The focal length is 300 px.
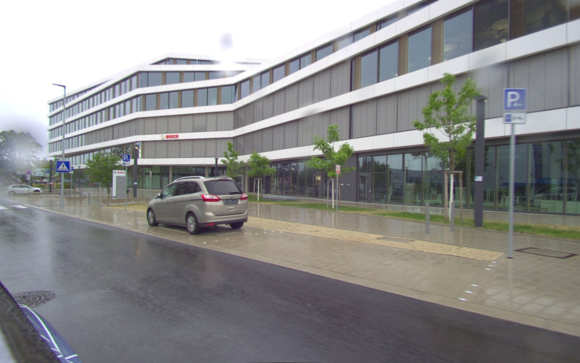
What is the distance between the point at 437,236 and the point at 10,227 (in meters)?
14.5

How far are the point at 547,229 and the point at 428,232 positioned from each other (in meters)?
4.98

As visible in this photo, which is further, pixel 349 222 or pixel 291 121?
pixel 291 121

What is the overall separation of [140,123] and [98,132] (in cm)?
2140

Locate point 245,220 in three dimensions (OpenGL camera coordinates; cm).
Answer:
(-121, -117, -915)

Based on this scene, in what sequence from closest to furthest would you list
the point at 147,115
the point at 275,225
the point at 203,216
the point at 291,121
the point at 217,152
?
the point at 203,216 < the point at 275,225 < the point at 291,121 < the point at 217,152 < the point at 147,115

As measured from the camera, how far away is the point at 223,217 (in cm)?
860

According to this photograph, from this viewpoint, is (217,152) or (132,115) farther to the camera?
(132,115)

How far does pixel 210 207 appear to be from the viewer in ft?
27.7

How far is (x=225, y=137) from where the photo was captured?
161 ft

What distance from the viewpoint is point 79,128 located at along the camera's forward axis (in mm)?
79020

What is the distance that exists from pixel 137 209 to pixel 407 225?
49.6ft

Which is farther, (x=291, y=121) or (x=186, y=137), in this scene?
(x=186, y=137)

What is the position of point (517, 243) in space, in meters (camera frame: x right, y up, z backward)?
(5.57, -1.47, -7.25)

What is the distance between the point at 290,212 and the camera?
15.3 m

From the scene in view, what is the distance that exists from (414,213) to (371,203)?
11.0 metres

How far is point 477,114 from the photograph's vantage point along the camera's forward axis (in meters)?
10.7

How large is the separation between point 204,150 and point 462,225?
45139 mm

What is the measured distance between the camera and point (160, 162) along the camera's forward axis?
53536 mm

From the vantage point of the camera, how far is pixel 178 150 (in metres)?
52.7

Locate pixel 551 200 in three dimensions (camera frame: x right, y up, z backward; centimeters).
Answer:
(2567, -183, -2914)

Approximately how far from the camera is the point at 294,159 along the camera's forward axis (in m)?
36.7

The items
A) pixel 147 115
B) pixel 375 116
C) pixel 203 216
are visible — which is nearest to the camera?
pixel 203 216
